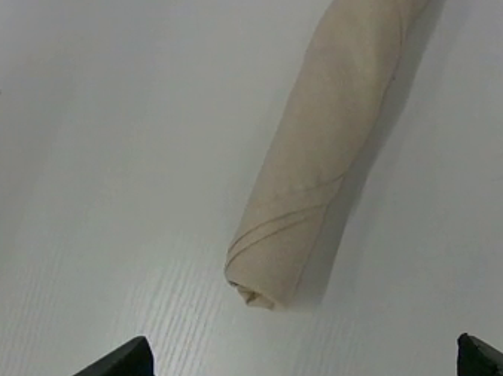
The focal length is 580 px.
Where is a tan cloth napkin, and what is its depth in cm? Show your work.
Location: (353, 52)
Edge pixels: (292, 89), (371, 127)
Size in pixels = sqrt((371 - 292)^2 + (127 - 89)^2) = 88 px
Real size: about 5.5 cm
Depth = focal length * real size / size in pixels = 580 * 5.5 / 88 = 36.2 cm
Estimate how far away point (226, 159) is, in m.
0.390
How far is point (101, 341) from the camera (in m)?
0.391
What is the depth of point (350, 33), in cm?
34.9
